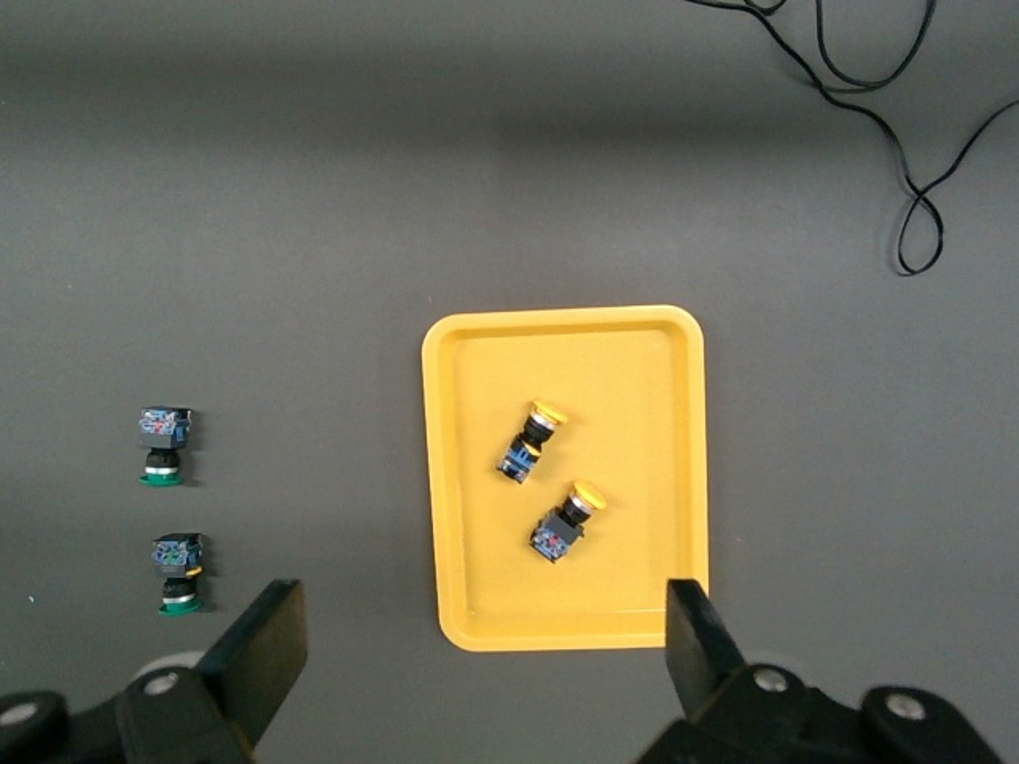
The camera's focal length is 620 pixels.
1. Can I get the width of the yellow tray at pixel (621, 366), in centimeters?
26.7 cm
